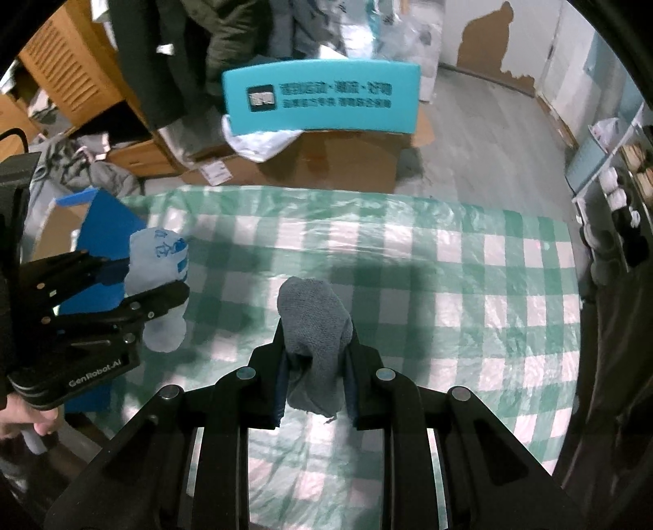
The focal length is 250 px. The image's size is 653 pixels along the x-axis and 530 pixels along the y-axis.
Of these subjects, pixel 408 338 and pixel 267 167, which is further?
pixel 267 167

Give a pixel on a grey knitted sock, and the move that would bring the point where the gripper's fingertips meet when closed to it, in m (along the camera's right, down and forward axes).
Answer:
(314, 321), offset (-0.002, -0.014, -0.033)

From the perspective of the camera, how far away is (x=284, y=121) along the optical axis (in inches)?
15.74

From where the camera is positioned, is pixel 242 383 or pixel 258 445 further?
pixel 258 445

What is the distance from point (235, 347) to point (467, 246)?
0.919 ft

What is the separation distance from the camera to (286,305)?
102 millimetres

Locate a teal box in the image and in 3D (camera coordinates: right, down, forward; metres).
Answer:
(323, 100), at (0.012, -0.275, 0.362)

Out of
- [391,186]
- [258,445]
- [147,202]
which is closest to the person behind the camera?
[258,445]

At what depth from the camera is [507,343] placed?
0.678ft

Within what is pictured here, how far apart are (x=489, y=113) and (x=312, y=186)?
3.188ft

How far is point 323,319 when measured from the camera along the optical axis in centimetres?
9.6

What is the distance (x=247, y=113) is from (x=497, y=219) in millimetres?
434

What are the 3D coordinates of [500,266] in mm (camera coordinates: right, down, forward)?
(211, 4, 231)

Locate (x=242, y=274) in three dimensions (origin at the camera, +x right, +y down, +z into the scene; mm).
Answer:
(-84, 13, 280)

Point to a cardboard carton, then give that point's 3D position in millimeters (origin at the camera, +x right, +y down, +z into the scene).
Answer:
[347,160], at (67, -222, 505)

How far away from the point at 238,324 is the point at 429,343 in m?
0.205

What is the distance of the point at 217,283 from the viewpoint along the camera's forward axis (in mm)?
279

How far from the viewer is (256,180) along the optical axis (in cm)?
71.4

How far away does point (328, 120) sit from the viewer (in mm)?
391

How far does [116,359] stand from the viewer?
3.35 inches
